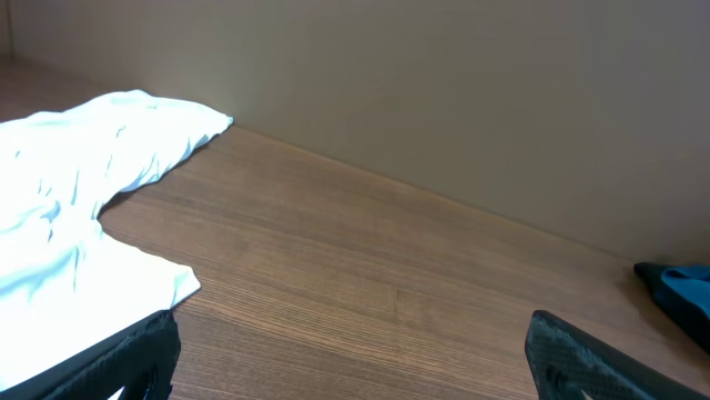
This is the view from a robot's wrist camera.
Prompt: Camera distance of pixel 340,257?
Response: ~40.3cm

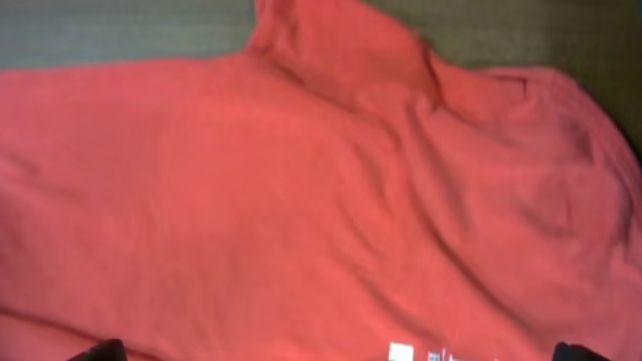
Prompt: Camera distance of pixel 44,345?
Response: ~31.9cm

